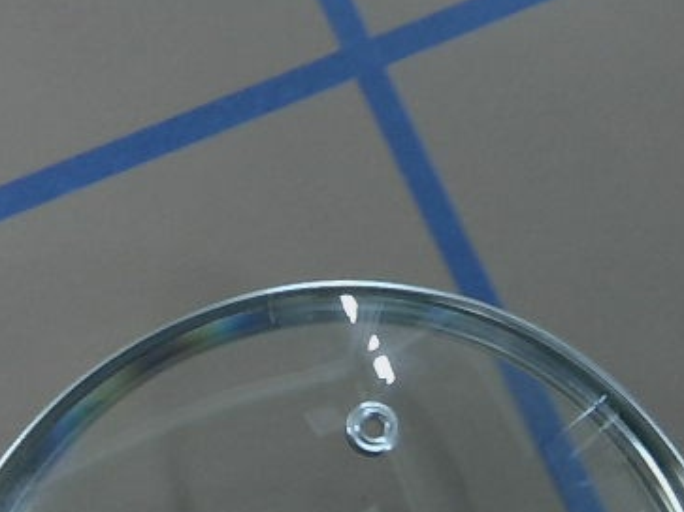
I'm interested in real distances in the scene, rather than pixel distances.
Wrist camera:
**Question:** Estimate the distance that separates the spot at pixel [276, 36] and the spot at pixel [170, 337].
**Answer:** Around 117 millimetres.

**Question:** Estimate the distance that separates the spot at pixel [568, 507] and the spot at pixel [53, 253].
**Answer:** Around 168 millimetres.

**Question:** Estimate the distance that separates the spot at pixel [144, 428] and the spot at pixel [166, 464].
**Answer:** Around 12 millimetres.

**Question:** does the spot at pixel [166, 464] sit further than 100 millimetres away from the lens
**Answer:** Yes.

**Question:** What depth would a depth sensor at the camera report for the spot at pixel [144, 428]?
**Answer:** Around 242 millimetres.

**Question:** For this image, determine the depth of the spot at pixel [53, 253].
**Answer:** Around 260 millimetres.

